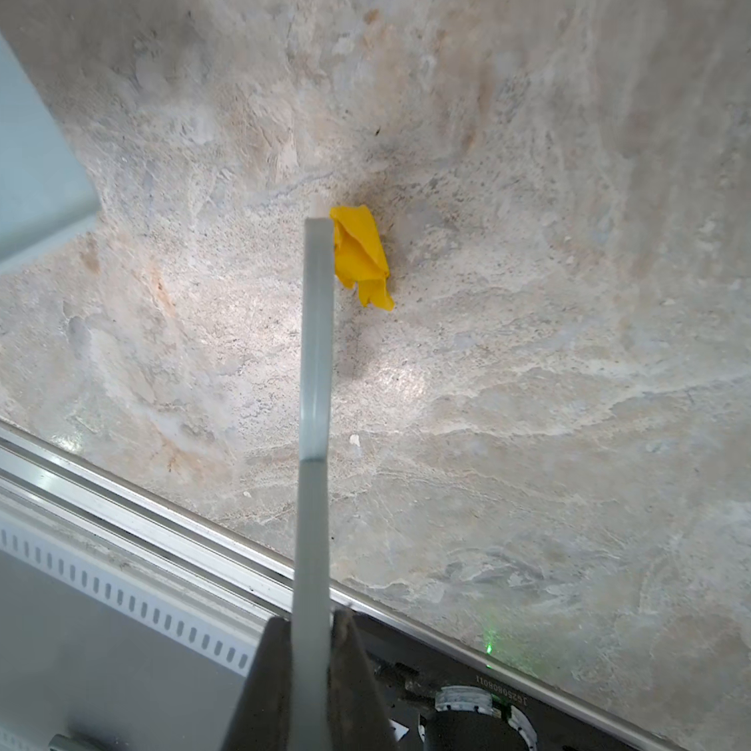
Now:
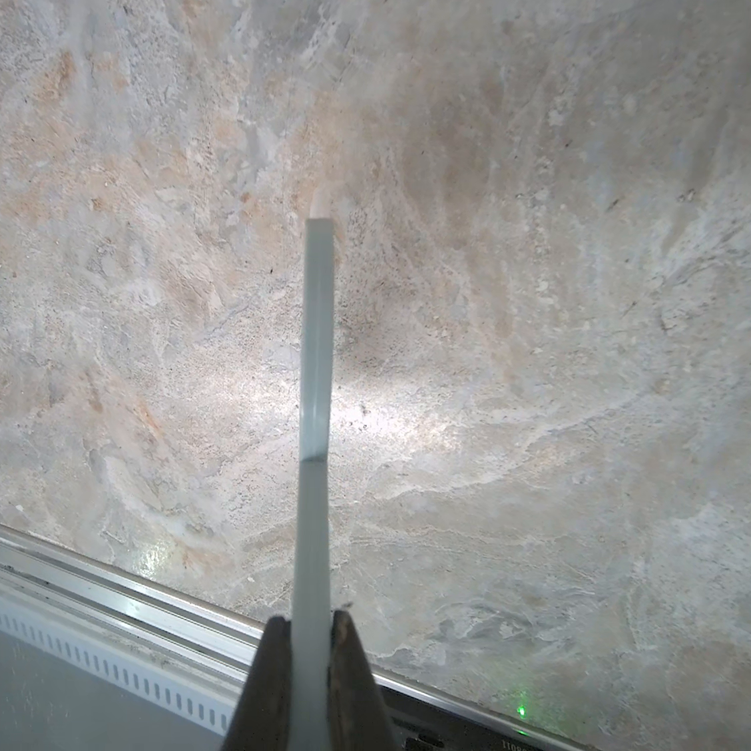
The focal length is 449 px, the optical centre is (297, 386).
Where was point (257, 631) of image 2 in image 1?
[241, 549]
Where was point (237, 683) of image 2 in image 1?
[206, 597]
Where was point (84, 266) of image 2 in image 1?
[108, 64]
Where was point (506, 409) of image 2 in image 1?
[606, 361]
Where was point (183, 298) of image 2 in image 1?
[245, 143]
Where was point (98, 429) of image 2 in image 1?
[87, 292]
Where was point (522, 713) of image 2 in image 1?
[499, 653]
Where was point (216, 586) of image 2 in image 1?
[202, 496]
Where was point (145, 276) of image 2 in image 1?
[197, 99]
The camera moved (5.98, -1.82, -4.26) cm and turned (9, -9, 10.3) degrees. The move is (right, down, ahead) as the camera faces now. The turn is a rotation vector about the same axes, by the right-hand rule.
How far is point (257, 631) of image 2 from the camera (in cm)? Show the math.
Same point in image 1: (241, 549)
Lens distortion: small, but non-square pixels can throw off triangulation
Depth ≈ 32.4 cm
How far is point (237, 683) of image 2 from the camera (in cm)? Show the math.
Same point in image 1: (206, 597)
Lens distortion: small, but non-square pixels can throw off triangulation
Depth ≈ 35.0 cm
